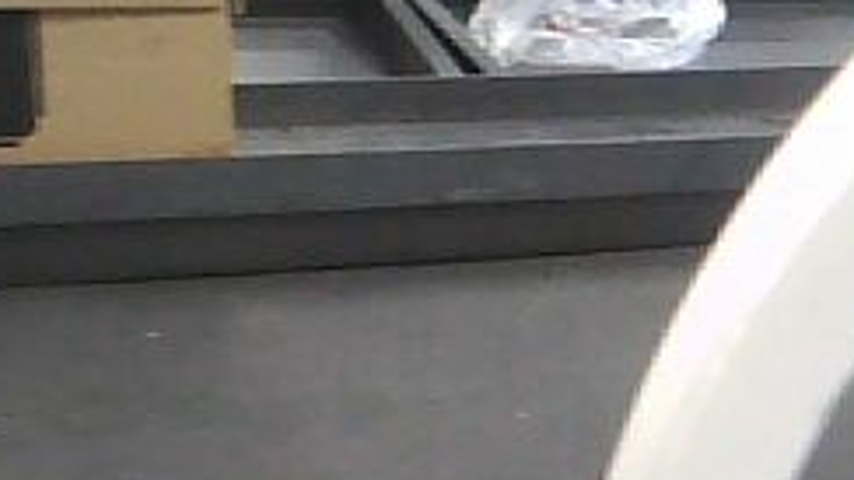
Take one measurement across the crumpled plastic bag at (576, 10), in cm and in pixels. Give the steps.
Real size ≈ 25.6 cm
Edges: (477, 10), (722, 10)
Apparent size = 722 − 477 = 245 px
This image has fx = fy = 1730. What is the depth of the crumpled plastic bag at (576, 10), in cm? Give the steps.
Distance = focal length × real size / apparent size = 1730 × 25.6 / 245 = 180.8 cm
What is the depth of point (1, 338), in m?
0.924
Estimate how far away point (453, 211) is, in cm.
104.6
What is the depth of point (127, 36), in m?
0.971
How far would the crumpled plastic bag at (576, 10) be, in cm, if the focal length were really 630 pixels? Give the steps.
Distance = focal length × real size / apparent size = 630 × 25.6 / 245 = 65.8 cm
